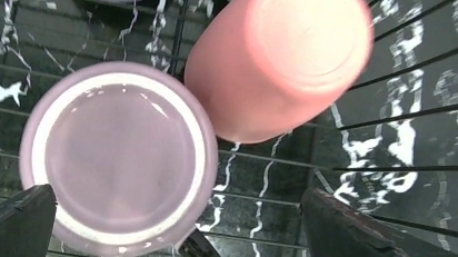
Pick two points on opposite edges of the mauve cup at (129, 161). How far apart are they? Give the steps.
Real size ≈ 8.0 cm
Edges: (23, 140), (214, 179)
Size in the image = √((214 - 23)² + (179 - 140)²) = 195 px
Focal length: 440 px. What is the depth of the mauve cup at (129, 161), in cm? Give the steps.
Depth = focal length × real size / size in the image = 440 × 8.0 / 195 = 18.1 cm
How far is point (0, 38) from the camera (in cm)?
28.2
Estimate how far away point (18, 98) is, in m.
0.282
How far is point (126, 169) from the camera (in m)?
0.177
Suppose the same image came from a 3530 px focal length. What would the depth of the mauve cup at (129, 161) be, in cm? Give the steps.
Depth = focal length × real size / size in the image = 3530 × 8.0 / 195 = 144.8 cm
